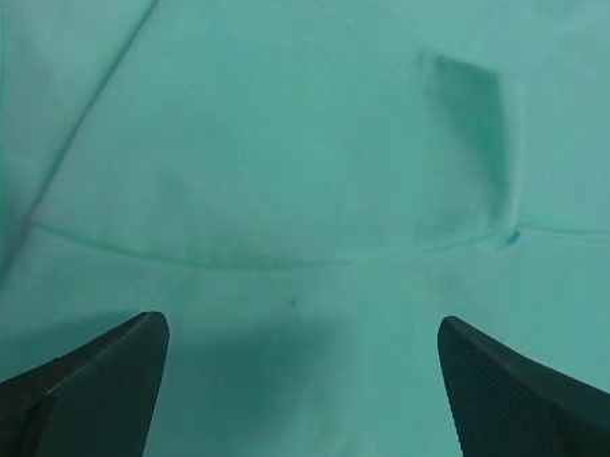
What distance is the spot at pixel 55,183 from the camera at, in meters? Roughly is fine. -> 0.16 m
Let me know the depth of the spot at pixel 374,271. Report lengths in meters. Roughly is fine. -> 0.21 m
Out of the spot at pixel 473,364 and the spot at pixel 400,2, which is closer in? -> The spot at pixel 473,364
